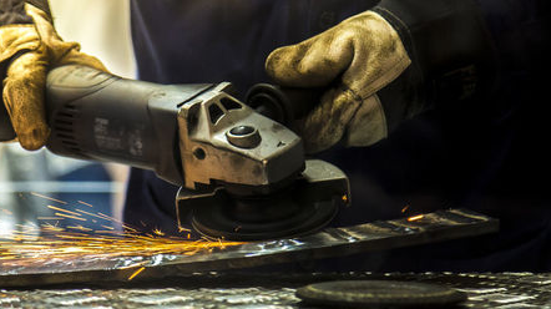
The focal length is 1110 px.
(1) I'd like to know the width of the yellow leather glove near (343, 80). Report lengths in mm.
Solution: roughly 123 mm
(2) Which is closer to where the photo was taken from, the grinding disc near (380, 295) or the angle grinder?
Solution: The grinding disc is closer.
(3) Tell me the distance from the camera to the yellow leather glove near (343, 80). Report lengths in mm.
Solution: I'd estimate 892 mm.
